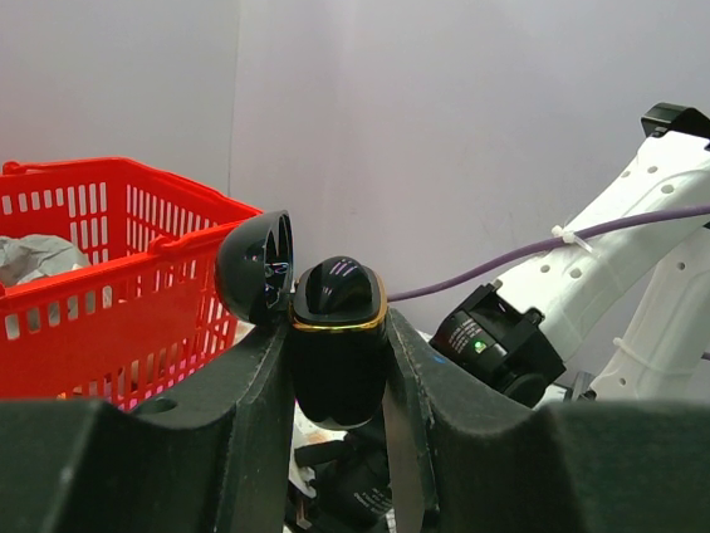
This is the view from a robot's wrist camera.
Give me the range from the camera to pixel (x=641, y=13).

About 0.616m

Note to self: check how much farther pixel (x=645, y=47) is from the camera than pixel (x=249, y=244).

About 0.521m

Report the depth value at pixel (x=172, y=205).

About 0.658m

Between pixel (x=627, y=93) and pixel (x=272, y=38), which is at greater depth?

Pixel (x=272, y=38)

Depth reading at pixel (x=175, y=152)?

About 0.888m

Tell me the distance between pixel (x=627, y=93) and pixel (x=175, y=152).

About 0.730m

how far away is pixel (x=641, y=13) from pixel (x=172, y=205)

About 0.654m

